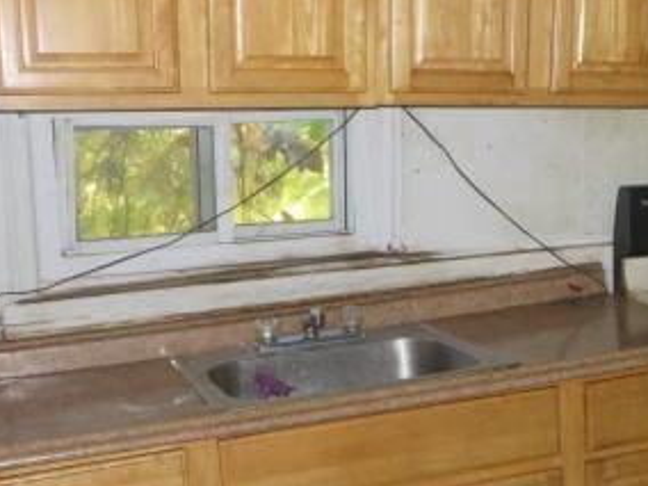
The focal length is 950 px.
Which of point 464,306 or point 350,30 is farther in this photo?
point 464,306

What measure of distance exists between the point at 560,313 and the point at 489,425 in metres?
0.60

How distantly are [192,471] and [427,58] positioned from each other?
3.37 ft

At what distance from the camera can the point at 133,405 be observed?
1.93 meters

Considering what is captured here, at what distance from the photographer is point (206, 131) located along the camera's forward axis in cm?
243

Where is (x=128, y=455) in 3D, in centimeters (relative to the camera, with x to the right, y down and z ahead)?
(-35, 39, 180)

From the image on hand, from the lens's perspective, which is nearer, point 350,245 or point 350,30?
point 350,30

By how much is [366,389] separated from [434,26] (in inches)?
32.8

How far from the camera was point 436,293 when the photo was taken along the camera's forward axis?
252cm

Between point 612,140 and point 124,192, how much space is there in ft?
4.42

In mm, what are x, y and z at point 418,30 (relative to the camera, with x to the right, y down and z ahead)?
(215, -476, 2145)

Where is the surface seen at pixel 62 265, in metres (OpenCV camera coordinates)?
(-0.60, 0.05, 2.32)

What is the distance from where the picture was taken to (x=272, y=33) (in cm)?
205

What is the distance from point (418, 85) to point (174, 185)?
2.21 feet

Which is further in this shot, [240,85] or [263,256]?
[263,256]

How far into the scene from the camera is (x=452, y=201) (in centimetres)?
257

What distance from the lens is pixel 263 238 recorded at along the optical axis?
97.6 inches

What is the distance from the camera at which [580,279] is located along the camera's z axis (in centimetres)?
267

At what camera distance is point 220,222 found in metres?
2.43

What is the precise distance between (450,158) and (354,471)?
0.97 metres

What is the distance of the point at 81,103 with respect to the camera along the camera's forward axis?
1966 millimetres
